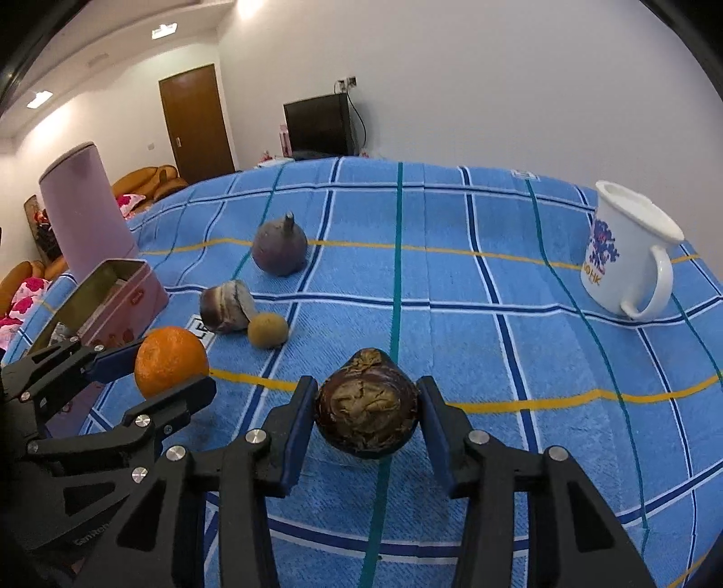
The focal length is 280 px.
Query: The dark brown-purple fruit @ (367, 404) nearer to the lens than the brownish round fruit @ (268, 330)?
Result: yes
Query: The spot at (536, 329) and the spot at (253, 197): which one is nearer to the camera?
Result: It looks like the spot at (536, 329) is nearer.
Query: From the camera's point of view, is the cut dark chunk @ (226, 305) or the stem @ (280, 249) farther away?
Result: Farther: the stem
